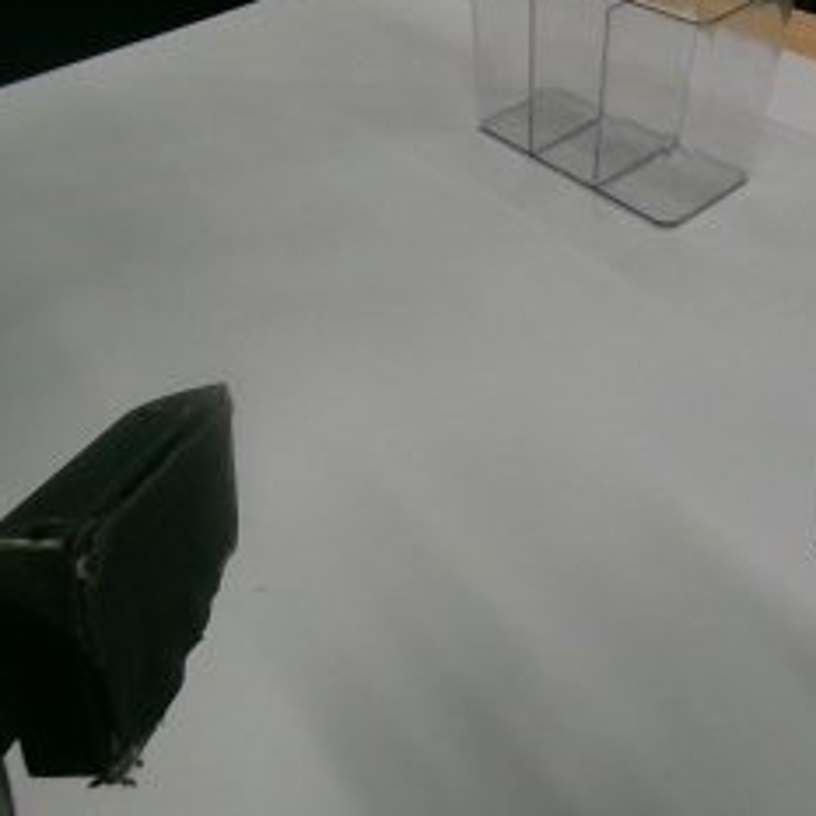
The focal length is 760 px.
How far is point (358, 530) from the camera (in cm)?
23.4
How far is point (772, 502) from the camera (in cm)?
23.0
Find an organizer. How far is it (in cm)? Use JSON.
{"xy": [628, 61], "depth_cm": 28.9}
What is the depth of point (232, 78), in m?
0.445
